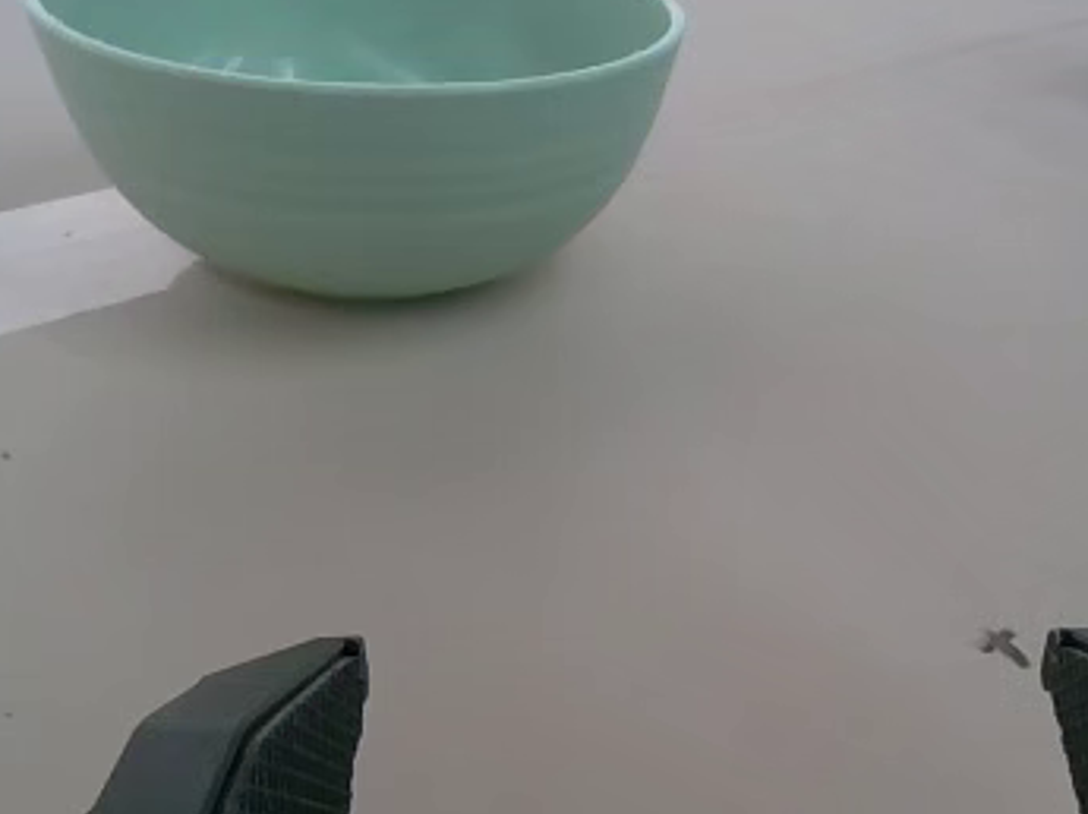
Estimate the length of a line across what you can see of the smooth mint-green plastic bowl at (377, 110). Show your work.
Physical size ≈ 12.0 cm
Endpoints: (67, 110), (657, 110)
Size in the image = 657 - 67 = 590 px
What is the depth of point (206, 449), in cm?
23.2
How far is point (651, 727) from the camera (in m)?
0.179
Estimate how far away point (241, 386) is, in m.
0.250
